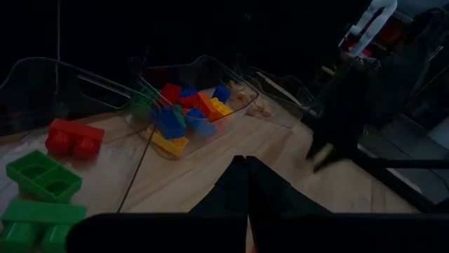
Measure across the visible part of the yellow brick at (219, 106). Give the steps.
Physical size: about 5.4 cm
Endpoints: (211, 99), (229, 114)
Apparent size = sqrt((229 - 211)^2 + (114 - 99)^2) = 23 px
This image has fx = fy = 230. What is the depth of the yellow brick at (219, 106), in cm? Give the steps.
Depth = focal length * physical size / apparent size = 230 * 5.4 / 23 = 54.0 cm
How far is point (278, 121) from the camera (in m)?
0.724
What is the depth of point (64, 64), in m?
0.297
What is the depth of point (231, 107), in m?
0.648
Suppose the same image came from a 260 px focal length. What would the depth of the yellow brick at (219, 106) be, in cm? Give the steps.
Depth = focal length * physical size / apparent size = 260 * 5.4 / 23 = 61.0 cm
